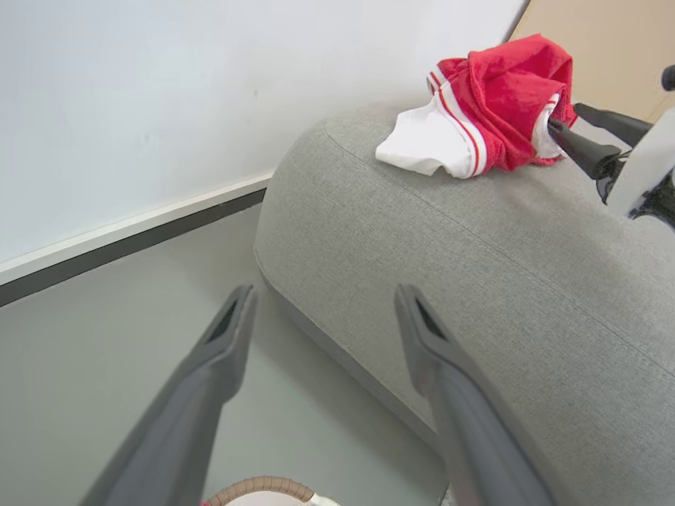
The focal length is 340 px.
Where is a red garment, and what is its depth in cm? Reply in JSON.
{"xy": [508, 79], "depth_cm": 33.4}
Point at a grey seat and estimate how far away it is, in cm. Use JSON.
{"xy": [586, 306], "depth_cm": 28.9}
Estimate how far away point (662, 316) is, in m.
0.285
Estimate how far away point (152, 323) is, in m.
0.521
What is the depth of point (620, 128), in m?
0.286
